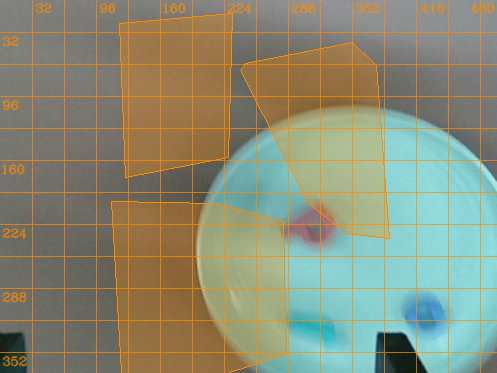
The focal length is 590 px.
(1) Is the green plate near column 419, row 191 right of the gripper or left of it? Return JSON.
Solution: {"answer": "right"}
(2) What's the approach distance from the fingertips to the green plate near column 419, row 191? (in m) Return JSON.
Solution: {"answer_m": 0.208}
